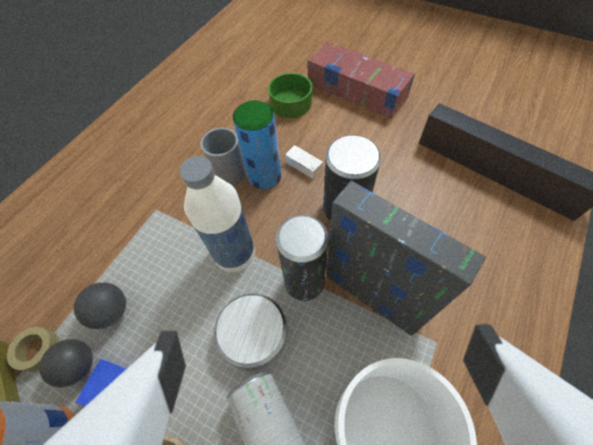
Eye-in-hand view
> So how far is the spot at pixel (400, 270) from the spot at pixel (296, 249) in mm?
100
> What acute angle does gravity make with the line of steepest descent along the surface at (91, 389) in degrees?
90
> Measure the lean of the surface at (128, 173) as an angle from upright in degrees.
90
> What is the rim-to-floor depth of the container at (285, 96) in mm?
33
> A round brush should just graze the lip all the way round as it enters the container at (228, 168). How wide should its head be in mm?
48
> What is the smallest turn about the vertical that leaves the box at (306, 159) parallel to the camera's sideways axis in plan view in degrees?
39
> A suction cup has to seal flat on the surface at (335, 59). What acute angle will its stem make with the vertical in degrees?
0
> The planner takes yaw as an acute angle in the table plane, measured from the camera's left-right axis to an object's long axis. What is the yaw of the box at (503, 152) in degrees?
39
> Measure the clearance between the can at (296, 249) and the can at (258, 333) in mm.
23
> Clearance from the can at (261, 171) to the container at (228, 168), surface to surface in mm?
6
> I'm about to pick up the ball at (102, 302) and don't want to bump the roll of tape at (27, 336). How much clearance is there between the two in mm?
41
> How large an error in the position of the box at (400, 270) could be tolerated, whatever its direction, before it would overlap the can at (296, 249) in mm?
3
